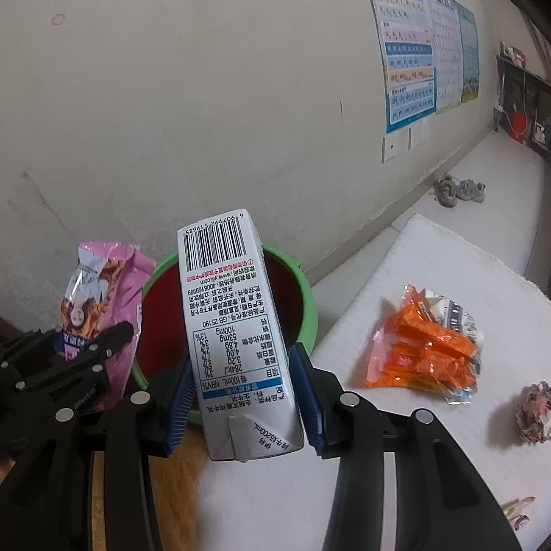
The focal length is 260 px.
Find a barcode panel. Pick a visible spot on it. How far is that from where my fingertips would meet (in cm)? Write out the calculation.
Where the fingertips would meet: pixel (246, 357), depth ≈ 12.9 cm
Barcode panel: pixel (215, 243), depth ≈ 11.4 cm
Ahead = object depth − fingertip depth = 11.4 − 12.9 = -1.5 cm
Right of the fingertips ≈ -1.4 cm
Down from the fingertips ≈ -5.5 cm
Distance = √(ahead² + right² + down²) = √((-1.5)² + (-1.4)² + (-5.5)²) = 5.9 cm
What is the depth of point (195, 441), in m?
0.232
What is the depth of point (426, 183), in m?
0.860
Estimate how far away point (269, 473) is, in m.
0.206
